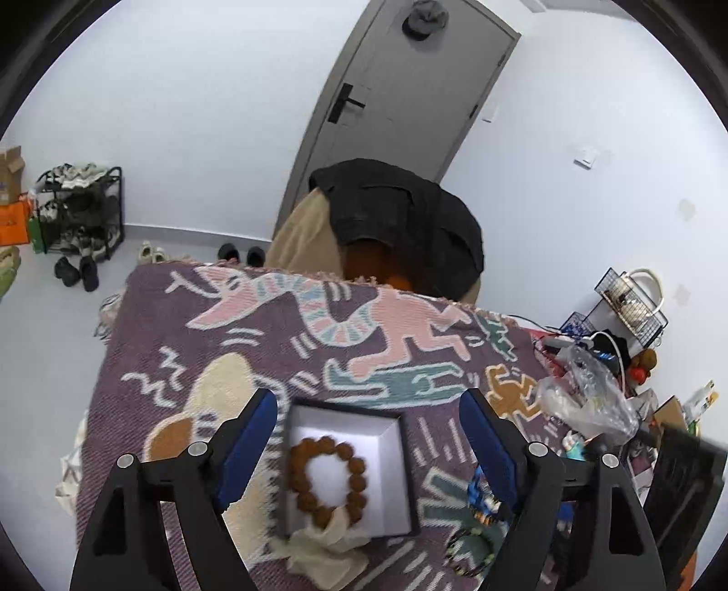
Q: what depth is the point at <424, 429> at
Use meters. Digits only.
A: 0.312
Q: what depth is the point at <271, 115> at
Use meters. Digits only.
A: 1.089
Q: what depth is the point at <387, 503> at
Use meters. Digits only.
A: 0.211
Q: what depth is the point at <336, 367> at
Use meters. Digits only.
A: 0.331
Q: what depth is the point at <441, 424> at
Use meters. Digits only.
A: 0.326
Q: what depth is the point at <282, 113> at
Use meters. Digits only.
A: 1.100
